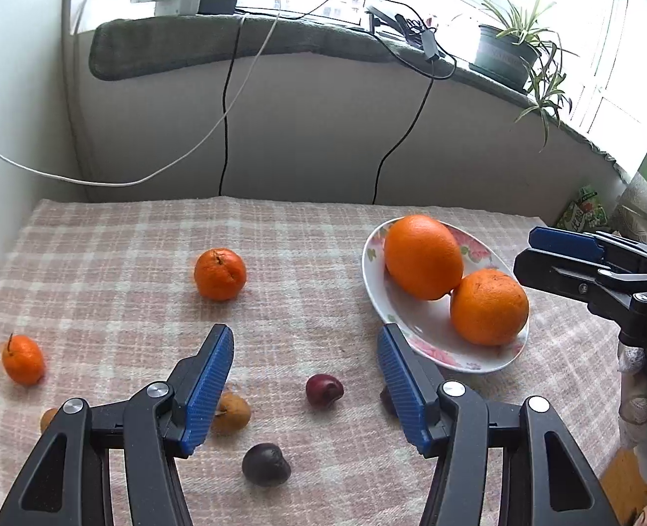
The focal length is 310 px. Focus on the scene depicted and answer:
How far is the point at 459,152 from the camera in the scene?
0.490 meters

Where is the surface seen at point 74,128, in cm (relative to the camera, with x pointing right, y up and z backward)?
(-37.4, 20.2, -31.2)

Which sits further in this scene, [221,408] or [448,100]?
[448,100]

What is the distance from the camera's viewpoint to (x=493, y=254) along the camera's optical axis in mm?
302

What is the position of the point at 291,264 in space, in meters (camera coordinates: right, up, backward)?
(-0.029, -0.001, -0.278)

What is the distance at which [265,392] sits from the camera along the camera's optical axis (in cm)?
19.1

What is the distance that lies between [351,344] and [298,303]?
0.054m

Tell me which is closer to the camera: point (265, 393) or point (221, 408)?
point (221, 408)

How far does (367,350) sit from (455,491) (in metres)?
0.187

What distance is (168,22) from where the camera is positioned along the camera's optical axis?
259 millimetres

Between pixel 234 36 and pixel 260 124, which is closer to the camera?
pixel 234 36

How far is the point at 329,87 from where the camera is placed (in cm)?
36.8

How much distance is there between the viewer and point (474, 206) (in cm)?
59.6

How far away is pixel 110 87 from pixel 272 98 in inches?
9.25

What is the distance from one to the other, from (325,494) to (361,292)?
0.569 feet

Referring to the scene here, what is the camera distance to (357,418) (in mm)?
190

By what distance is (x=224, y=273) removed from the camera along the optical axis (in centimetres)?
21.8
